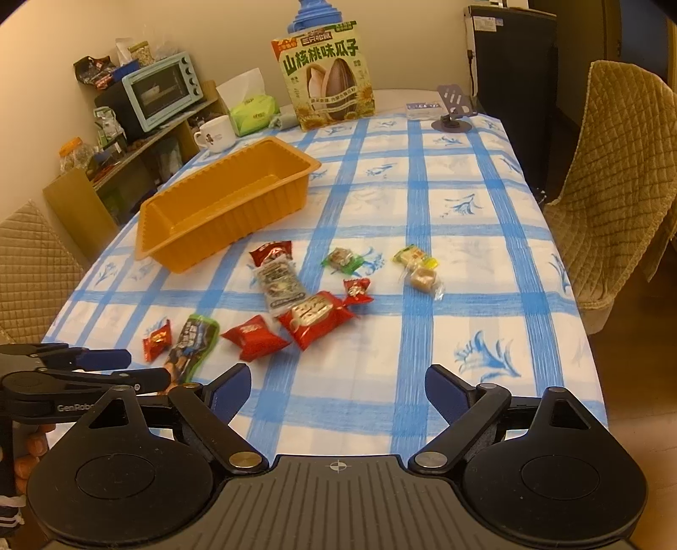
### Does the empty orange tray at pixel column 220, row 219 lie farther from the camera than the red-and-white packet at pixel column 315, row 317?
yes

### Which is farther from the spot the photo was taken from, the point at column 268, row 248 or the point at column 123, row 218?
the point at column 123, row 218

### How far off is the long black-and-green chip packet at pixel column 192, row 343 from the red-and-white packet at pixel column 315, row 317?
137 mm

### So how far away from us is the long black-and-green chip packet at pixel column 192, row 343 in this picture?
299 mm

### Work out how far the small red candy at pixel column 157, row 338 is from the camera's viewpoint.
310 mm

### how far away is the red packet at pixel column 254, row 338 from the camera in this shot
268 mm

